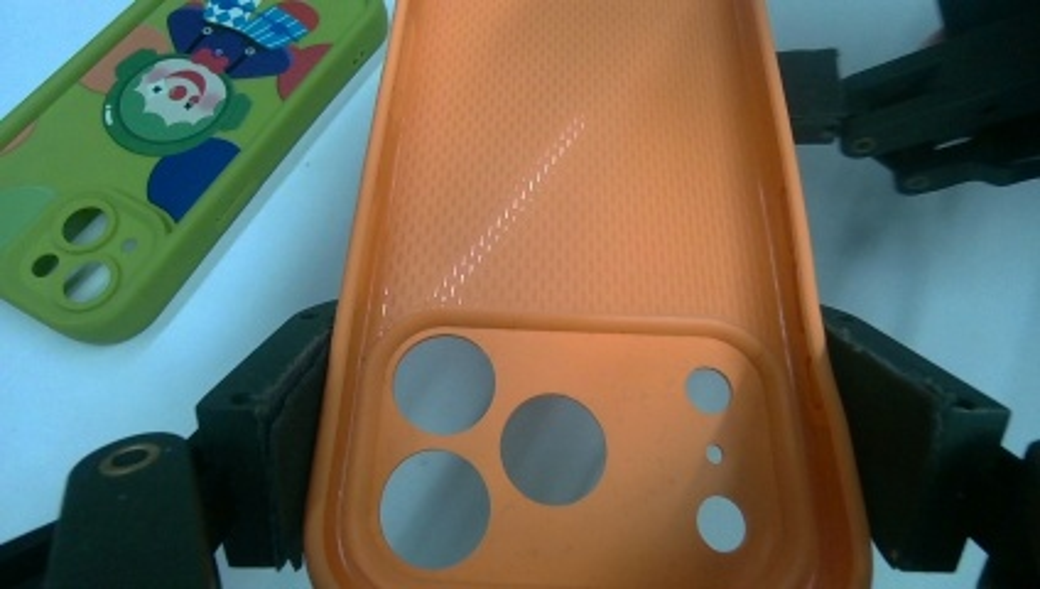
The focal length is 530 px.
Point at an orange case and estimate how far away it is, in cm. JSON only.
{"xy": [582, 234], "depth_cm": 8.6}
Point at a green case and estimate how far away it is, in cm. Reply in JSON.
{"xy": [145, 141], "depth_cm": 16.6}
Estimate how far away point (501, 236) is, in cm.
8.6
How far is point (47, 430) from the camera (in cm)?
14.5
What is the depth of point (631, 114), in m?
0.095
